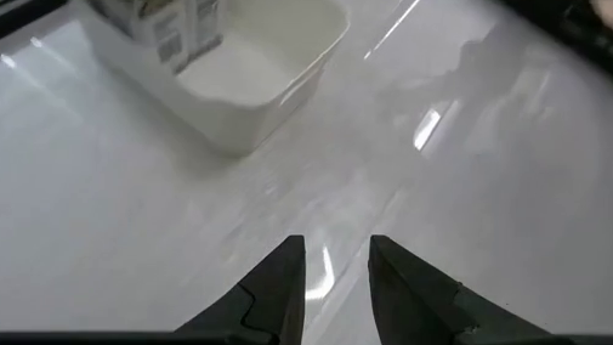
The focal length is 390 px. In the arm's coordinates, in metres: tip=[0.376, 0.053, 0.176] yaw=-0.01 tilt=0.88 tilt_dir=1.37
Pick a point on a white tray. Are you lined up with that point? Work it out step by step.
White tray: at (242, 88)
Where the gripper would land if lowered vertically: (261, 342)
Gap right in the image ≈ -0.030 m
Gap up in the image ≈ 0.207 m
Image right, in the arm's axes = (cos(yaw), sin(yaw)) = (cos(-0.01), sin(-0.01)) = (1.000, -0.010)
Image up, in the arm's axes = (-sin(yaw), cos(yaw)) = (0.010, 1.000)
Move = gap right × image right + gap up × image up = -0.030 × (1.000, -0.010) + 0.207 × (0.010, 1.000) = (-0.028, 0.207) m
Target = tip + move = (0.376, 0.053) + (-0.028, 0.207) = (0.348, 0.260) m
Length of the move = √((-0.028)² + 0.207²) = 0.209 m
Lined up (within 0.02 m)? 0.209 ≥ 0.02, so no
